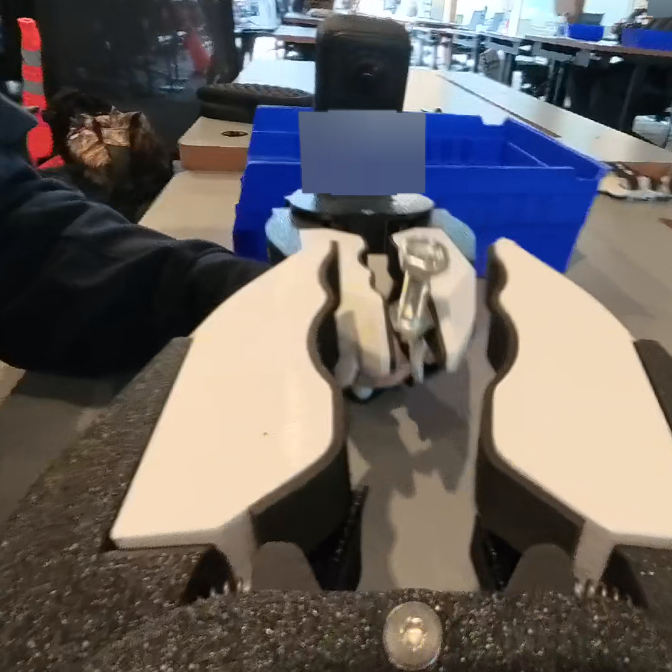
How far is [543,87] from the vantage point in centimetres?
412.3

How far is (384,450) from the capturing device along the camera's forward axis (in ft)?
0.879

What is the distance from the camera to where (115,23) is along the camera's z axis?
4.220ft

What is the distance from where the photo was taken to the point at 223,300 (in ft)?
0.963

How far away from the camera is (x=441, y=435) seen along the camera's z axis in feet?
0.903

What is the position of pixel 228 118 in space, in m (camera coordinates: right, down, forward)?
(-0.161, -0.336, 0.781)

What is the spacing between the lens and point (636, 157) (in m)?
0.699

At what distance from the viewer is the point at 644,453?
67 mm

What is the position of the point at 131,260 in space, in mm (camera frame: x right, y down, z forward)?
(-111, -44, 299)

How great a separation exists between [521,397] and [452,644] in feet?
0.125

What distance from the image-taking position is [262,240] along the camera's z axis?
1.261 feet

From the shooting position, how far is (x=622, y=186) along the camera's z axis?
2.032 feet

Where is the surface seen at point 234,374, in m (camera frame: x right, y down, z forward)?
(-0.016, 0.006, 0.088)
